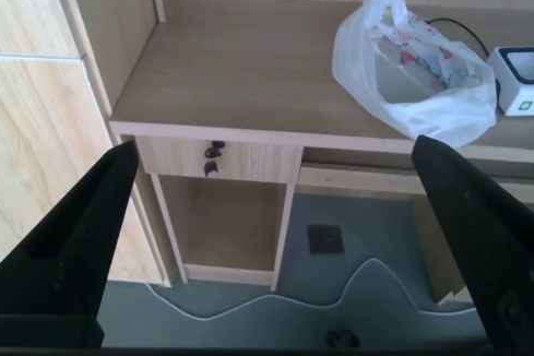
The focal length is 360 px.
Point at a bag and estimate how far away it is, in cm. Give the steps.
Location: (413, 75)
Edge pixels: (349, 16), (480, 135)
Size in the image = √((480 − 349)² + (135 − 16)²) = 177 px
Real size ≈ 25.9 cm
Depth = focal length × real size ÷ size in the image = 360 × 25.9 ÷ 177 = 52.7 cm
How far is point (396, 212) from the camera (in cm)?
108.6
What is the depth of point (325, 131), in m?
0.50
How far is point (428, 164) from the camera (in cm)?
11.6
